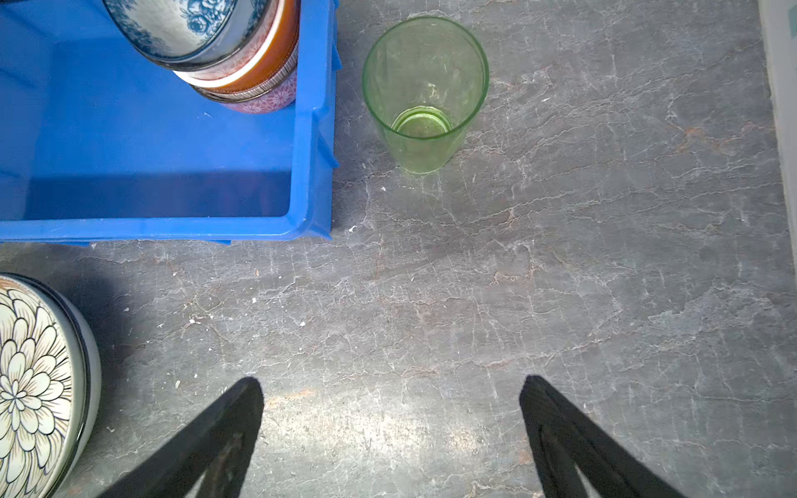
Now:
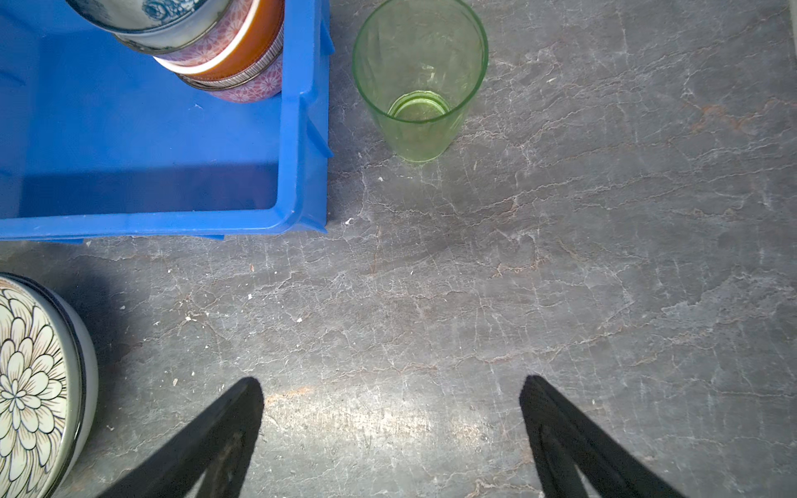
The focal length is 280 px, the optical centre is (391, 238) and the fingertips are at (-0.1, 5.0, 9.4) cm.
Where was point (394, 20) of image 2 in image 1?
[401, 40]
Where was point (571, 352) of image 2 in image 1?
[564, 357]
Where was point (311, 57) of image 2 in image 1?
[324, 75]
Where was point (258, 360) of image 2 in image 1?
[261, 362]
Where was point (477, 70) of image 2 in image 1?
[479, 90]
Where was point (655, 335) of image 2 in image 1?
[642, 342]
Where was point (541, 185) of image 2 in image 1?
[536, 198]
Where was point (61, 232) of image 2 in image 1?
[77, 234]
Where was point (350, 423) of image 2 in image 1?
[350, 426]
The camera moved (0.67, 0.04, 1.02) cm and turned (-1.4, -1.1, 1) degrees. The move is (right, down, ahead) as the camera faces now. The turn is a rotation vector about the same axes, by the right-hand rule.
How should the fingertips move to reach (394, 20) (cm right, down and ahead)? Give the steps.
Same point in image 1: (401, 40)
Lens distortion: small
With the camera's turn undone = (401, 40) rotated by (1.4, 1.1, -1) degrees = (403, 29)
Shift in x = 403 - 394 = 9 px, too small to triangulate
Estimated depth ≈ 18.7 cm
Right of the camera ≈ 0.2 cm
Down from the camera ≈ -13.6 cm
Offset = (right, down, depth) - fingertips = (0.2, -13.6, 18.7) - (-0.1, 5.0, 9.4) = (0.3, -18.6, 9.3) cm
Between the fingers? no
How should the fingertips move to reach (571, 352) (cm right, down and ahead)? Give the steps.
Same point in image 1: (564, 357)
Lens distortion: small
With the camera's turn undone = (564, 357) rotated by (1.4, 1.1, -1) degrees = (572, 347)
Shift in y = 347 - 352 = -5 px, too small to triangulate
Estimated depth ≈ 22.6 cm
Right of the camera ≈ 14.6 cm
Down from the camera ≈ 8.7 cm
Offset = (right, down, depth) - fingertips = (14.6, 8.7, 22.6) - (-0.1, 5.0, 9.4) = (14.7, 3.7, 13.2) cm
Between the fingers? no
